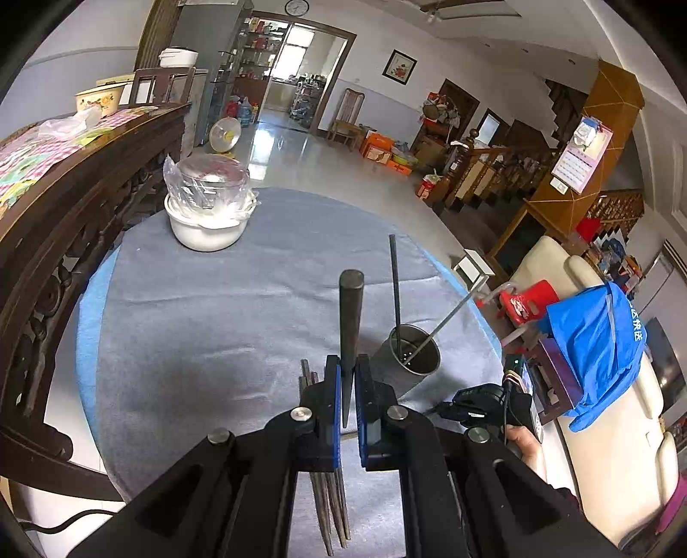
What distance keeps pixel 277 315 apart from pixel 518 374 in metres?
0.368

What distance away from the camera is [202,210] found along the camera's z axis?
378 mm

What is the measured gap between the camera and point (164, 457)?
0.207 metres

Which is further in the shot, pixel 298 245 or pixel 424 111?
pixel 424 111

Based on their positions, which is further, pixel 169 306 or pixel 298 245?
pixel 298 245

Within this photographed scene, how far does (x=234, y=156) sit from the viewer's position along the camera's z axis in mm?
2324

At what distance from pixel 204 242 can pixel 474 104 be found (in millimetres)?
5764

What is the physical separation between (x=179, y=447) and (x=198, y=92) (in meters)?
2.500

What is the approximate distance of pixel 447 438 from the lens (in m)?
0.067

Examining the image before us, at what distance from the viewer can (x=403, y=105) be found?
3.738m

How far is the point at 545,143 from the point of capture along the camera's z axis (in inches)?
132.39

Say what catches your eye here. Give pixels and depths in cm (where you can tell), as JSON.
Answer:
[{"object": "round table", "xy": [193, 309], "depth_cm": 36.2}, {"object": "dark carved wooden rail", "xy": [65, 241]}, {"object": "grey perforated metal cup", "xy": [408, 356], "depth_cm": 36.4}, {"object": "dark utensil handle", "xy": [350, 309]}, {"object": "plastic-wrapped lid", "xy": [213, 174], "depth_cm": 36.5}]

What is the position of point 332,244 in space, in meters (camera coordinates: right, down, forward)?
(-0.024, -0.120, 0.616)

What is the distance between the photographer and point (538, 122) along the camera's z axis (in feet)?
10.993

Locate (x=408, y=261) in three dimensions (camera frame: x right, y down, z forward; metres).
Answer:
(0.176, -0.090, 0.690)

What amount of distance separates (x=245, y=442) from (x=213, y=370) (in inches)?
11.53

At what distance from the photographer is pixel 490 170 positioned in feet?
9.064

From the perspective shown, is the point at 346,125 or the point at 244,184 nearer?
the point at 244,184
